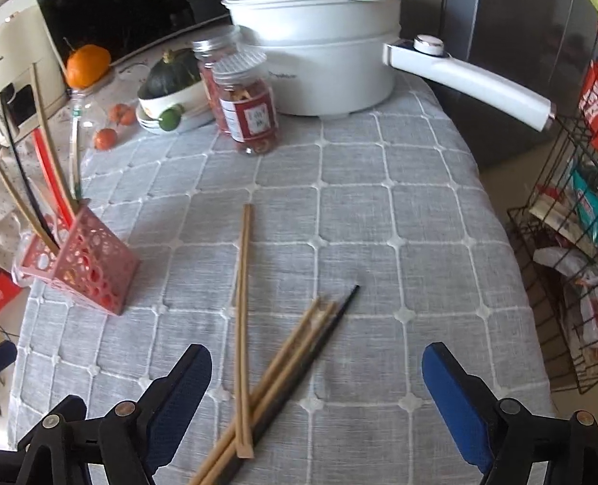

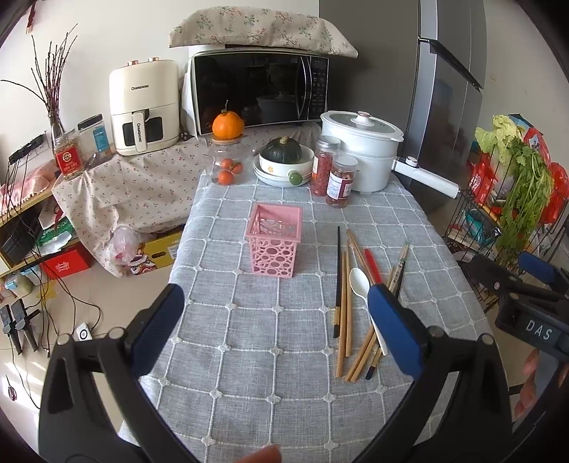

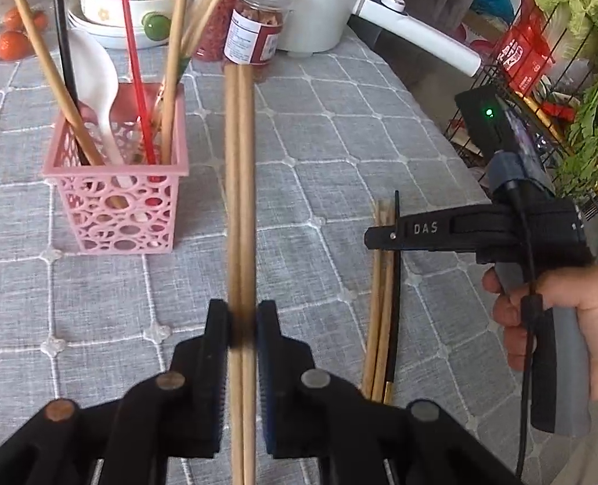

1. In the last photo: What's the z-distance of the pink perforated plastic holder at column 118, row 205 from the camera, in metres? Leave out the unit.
0.185
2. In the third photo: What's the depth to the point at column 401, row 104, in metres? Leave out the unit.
0.458
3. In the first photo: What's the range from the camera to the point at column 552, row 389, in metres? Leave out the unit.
0.279
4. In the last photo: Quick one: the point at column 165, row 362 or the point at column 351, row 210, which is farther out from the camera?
point at column 351, row 210
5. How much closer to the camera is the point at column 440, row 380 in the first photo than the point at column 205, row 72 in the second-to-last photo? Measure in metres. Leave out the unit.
0.372
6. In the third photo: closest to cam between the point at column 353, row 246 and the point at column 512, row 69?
point at column 353, row 246
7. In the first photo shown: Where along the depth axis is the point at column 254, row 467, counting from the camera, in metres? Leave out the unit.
0.166
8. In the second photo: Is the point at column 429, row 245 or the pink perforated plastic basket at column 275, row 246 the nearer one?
pink perforated plastic basket at column 275, row 246
